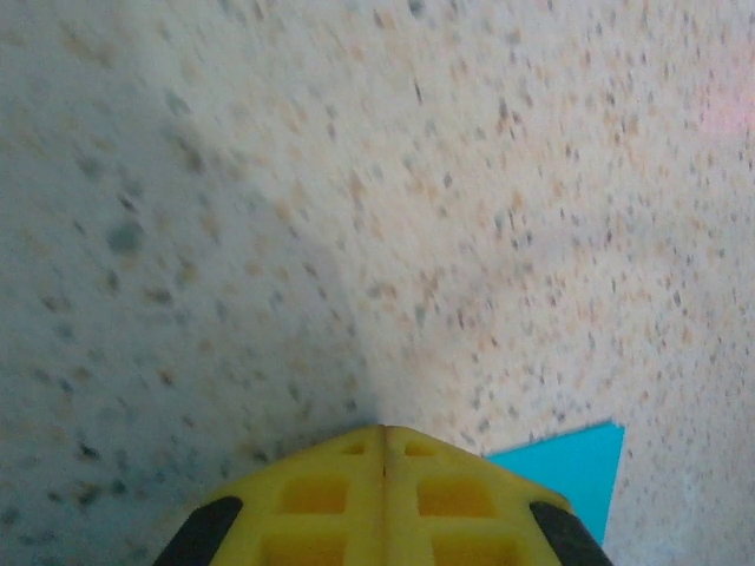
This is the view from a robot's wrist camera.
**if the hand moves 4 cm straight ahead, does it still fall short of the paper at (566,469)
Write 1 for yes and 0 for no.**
0

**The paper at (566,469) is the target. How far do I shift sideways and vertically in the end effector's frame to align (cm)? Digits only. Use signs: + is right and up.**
+5.2, -3.4

